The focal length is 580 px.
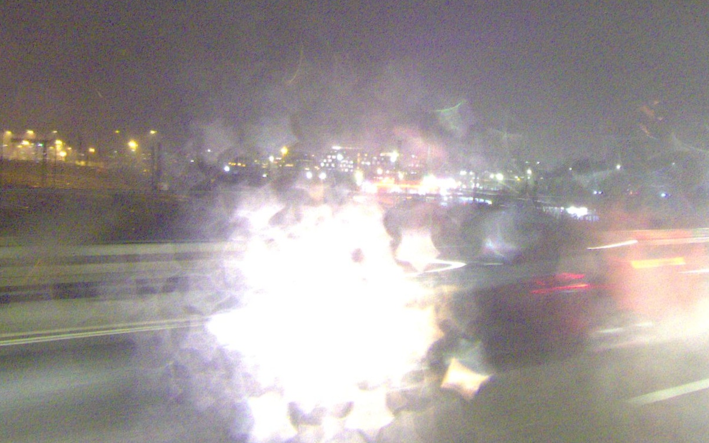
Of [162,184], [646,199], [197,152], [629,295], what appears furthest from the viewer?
[197,152]

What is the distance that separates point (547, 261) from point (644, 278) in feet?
4.69

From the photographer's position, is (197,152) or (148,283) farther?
(197,152)

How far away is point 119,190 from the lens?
29.9ft

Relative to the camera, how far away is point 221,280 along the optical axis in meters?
7.33

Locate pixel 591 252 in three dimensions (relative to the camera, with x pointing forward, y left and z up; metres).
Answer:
(5.20, -2.15, -0.27)

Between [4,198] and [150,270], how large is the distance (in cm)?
261

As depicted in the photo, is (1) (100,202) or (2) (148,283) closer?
(2) (148,283)

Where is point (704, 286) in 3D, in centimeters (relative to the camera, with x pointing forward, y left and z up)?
(898, -550, -98)

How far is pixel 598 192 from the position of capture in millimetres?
14951

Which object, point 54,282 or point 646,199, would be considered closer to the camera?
point 54,282

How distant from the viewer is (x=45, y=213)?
8773 millimetres

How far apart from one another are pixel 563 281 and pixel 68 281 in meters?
5.71

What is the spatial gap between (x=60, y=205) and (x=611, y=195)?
1310 centimetres

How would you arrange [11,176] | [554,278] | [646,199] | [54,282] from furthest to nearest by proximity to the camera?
[646,199] → [11,176] → [54,282] → [554,278]

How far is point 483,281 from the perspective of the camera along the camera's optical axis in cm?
460

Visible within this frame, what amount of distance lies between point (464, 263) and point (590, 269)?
133cm

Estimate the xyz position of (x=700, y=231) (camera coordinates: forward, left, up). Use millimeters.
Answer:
(12231, -7457, -204)

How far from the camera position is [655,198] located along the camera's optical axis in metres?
16.4

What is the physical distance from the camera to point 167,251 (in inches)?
267

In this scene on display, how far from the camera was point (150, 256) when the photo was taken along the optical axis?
21.8ft

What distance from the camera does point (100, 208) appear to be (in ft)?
29.9

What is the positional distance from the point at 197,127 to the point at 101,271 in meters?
21.1
